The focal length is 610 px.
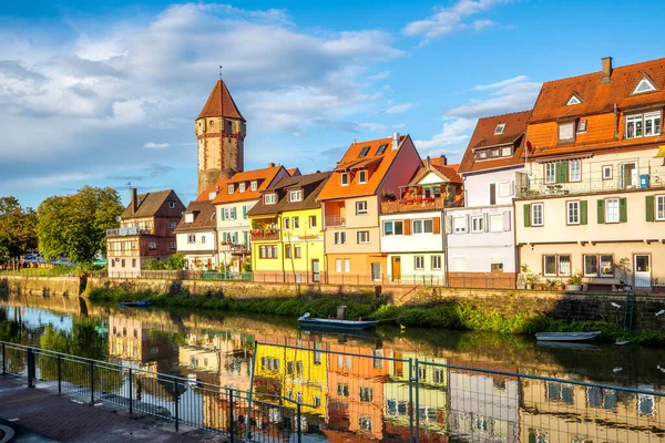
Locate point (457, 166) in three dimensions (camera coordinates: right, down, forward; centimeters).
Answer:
(1069, -470, 5203)

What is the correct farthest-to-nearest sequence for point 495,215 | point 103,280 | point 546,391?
point 103,280, point 495,215, point 546,391

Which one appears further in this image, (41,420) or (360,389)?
(360,389)

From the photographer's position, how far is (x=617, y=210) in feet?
114

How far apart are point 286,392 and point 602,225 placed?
22.5 meters

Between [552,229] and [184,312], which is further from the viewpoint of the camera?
[184,312]

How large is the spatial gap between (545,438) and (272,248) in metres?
42.6

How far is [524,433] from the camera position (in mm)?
16875

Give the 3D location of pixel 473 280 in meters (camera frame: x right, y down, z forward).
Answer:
(9.50, 3.99, 40.81)

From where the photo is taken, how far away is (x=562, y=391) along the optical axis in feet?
72.5

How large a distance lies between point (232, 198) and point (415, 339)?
120 feet

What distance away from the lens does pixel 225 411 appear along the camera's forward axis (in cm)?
1717

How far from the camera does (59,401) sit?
15695mm

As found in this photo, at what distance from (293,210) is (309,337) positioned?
20.3 meters

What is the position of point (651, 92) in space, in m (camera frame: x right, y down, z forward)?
(19.21, -7.79, 36.59)

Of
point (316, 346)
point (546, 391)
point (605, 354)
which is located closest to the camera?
point (546, 391)

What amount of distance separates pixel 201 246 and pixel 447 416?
181 feet

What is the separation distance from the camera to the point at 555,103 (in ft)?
135

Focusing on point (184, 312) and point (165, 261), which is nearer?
point (184, 312)

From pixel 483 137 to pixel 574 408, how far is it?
1132 inches

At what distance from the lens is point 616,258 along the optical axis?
35219 mm

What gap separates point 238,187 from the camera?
2662 inches

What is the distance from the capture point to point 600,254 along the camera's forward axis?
118 feet
